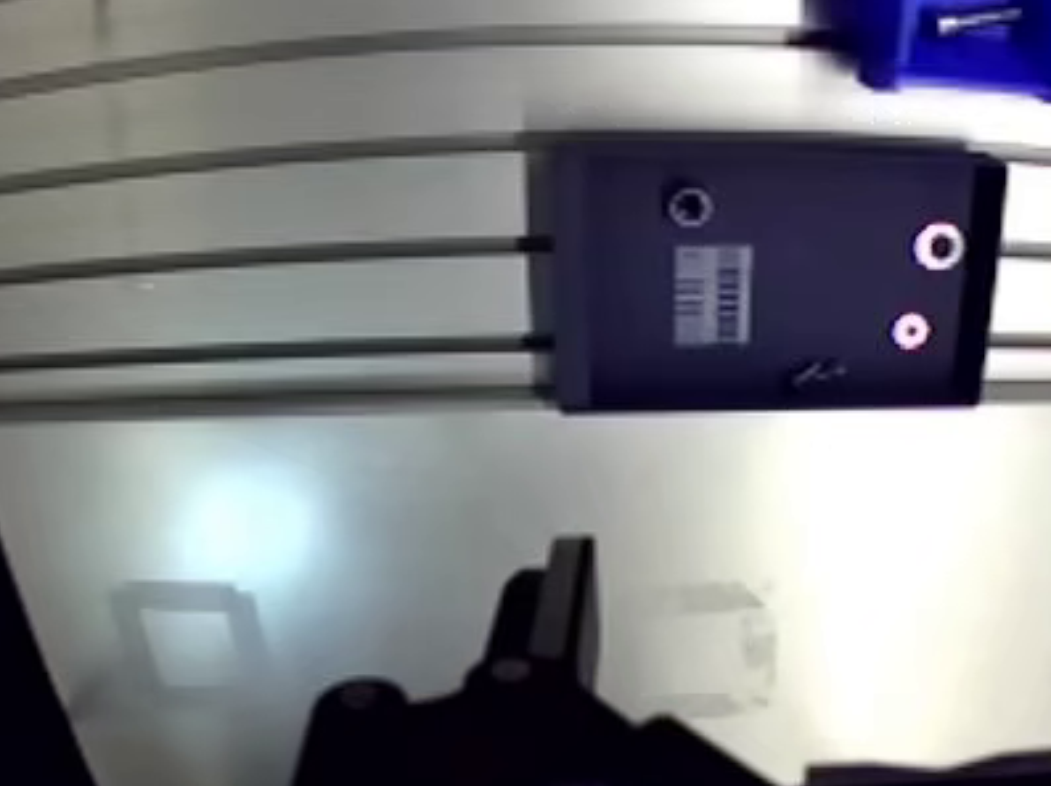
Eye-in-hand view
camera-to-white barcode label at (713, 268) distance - 480 mm
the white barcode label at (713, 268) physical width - 37 mm
